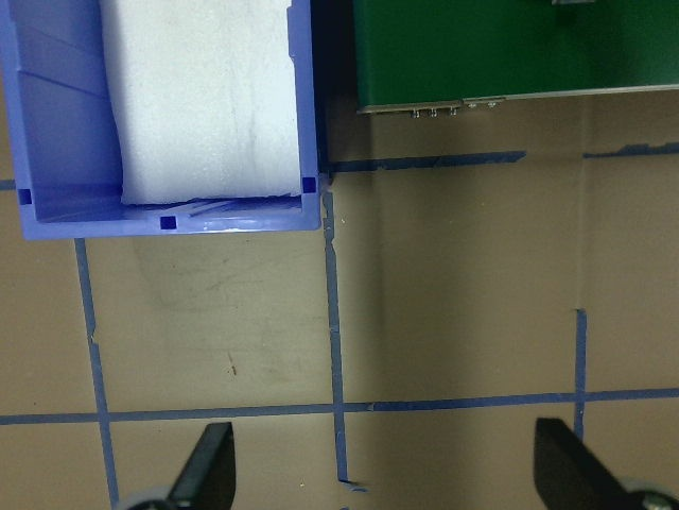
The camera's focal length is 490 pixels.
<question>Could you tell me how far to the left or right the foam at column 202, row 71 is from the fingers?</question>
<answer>Left by 13.3 cm</answer>
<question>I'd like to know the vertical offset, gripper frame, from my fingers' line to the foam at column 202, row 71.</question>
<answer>Up by 18.3 cm</answer>
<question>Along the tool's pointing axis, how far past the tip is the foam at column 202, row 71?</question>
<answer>27.5 cm</answer>
